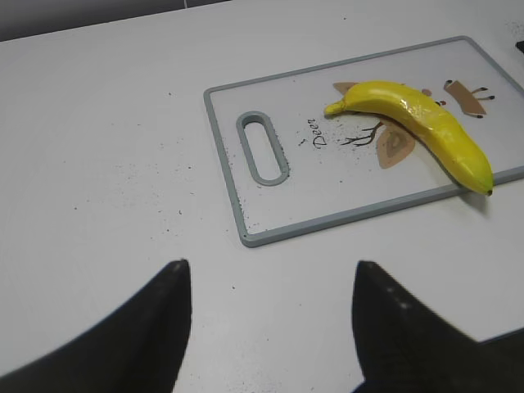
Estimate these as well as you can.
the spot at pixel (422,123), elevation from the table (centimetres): 3.2
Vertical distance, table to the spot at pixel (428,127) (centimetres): 3.3
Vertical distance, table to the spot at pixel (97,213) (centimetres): 0.0
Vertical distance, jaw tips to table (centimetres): 21.5
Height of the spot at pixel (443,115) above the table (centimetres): 3.9
